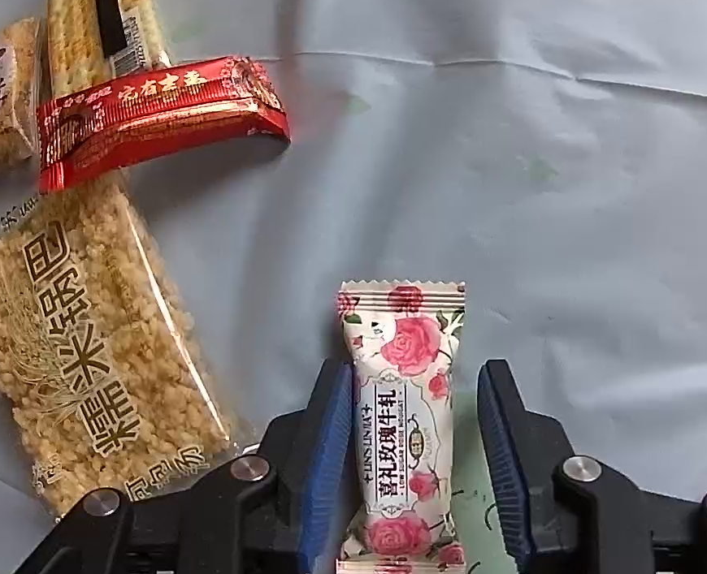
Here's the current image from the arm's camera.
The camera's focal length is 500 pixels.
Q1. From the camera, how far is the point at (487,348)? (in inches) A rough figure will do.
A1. Approximately 5 inches.

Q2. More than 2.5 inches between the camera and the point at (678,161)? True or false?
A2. True.

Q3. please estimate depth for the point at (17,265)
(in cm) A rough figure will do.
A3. Approximately 13 centimetres.

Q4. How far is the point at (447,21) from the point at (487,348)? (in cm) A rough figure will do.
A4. Approximately 11 centimetres.

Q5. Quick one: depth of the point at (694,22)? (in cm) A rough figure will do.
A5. Approximately 13 centimetres.

